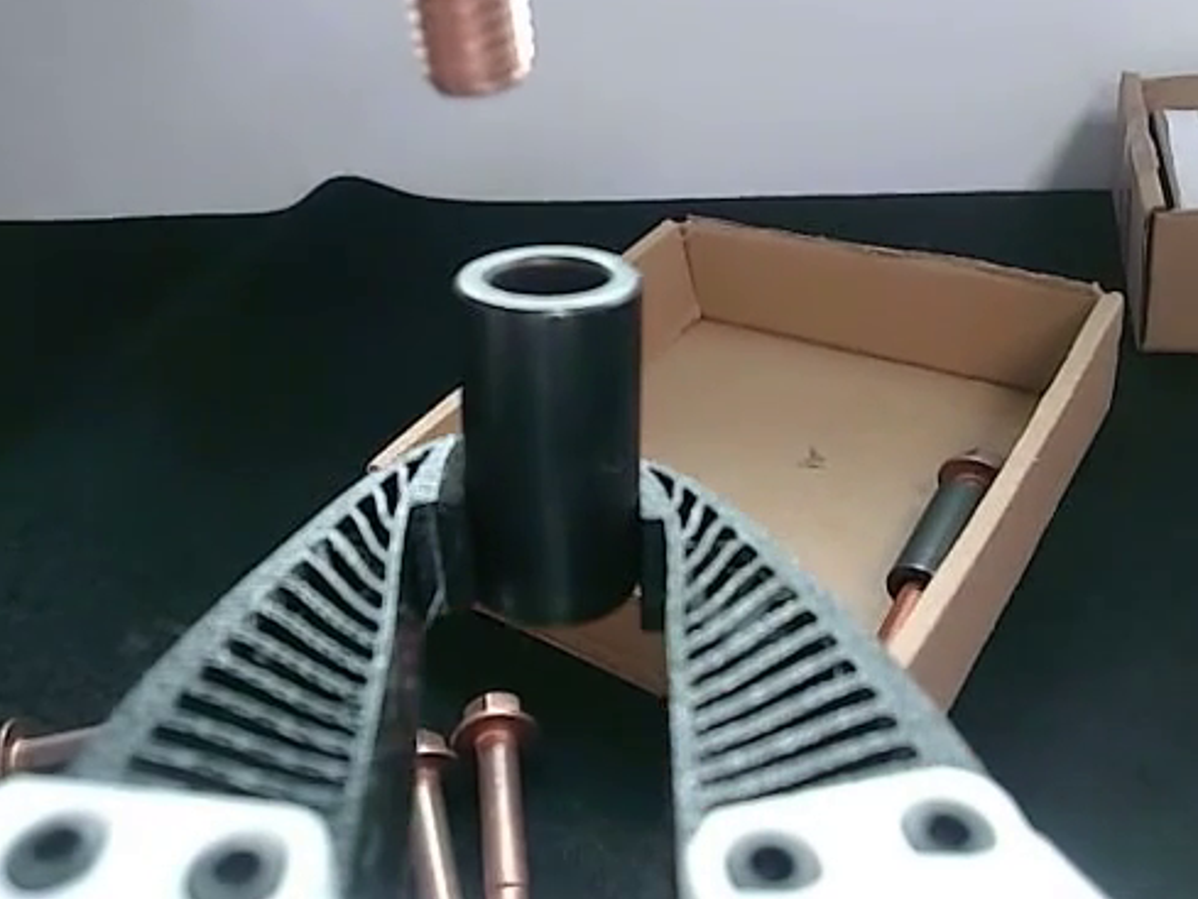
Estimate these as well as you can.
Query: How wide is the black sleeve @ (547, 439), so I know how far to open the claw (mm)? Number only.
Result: 19
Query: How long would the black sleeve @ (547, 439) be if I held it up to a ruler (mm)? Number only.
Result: 42
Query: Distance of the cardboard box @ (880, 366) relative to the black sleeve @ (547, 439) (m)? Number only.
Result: 0.275
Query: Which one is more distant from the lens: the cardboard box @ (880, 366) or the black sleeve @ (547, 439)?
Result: cardboard box
